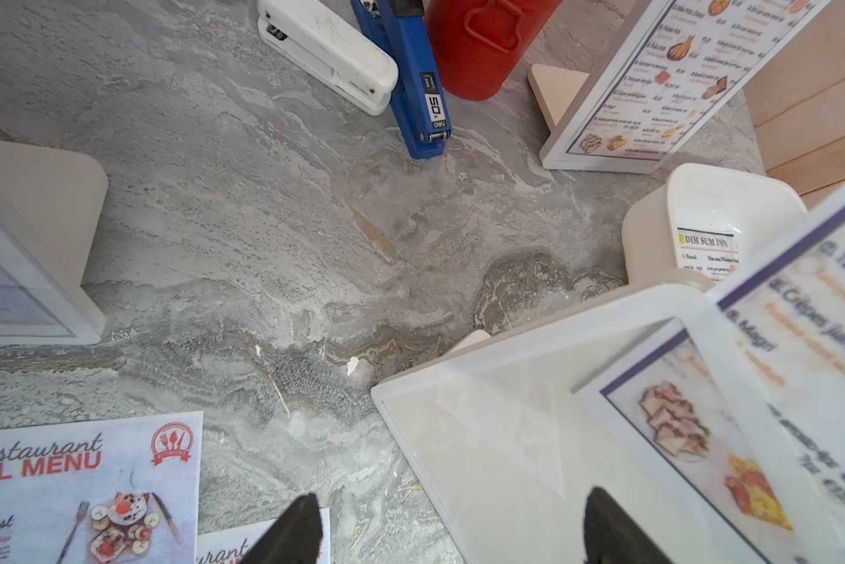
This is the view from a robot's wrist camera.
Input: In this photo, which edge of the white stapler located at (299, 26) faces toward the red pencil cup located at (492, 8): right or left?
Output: right
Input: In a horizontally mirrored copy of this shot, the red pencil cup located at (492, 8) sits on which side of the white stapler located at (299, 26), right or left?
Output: left
